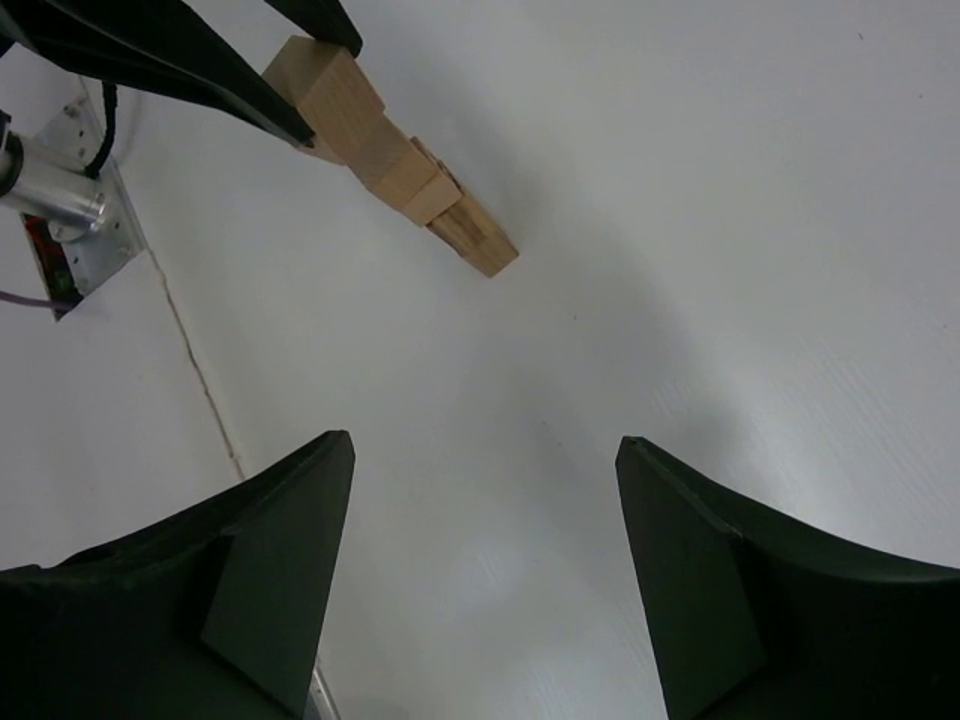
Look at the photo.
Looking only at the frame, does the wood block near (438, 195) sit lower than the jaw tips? Nope.
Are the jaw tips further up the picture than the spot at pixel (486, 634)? Yep.
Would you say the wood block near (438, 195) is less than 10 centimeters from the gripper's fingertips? Nope.
